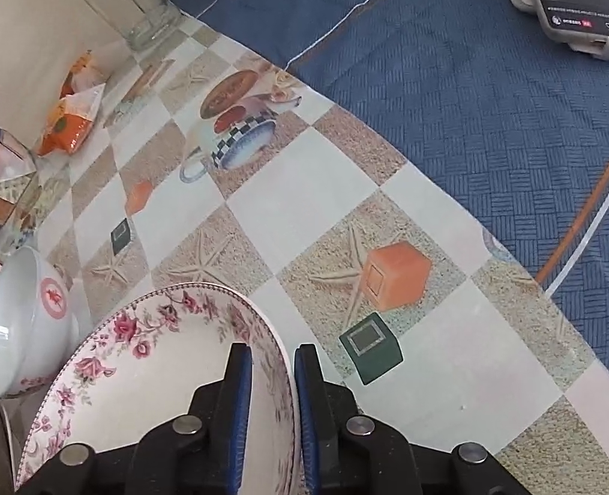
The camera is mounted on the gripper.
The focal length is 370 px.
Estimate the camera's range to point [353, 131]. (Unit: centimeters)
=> Roughly 19.1 cm.
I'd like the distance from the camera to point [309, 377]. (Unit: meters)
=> Roughly 0.096 m.
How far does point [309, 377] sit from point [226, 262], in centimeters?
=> Roughly 11.0 cm.
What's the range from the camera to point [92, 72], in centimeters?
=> Roughly 39.1 cm.
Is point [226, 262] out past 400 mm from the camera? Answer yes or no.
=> No.
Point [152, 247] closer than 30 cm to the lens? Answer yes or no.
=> Yes.
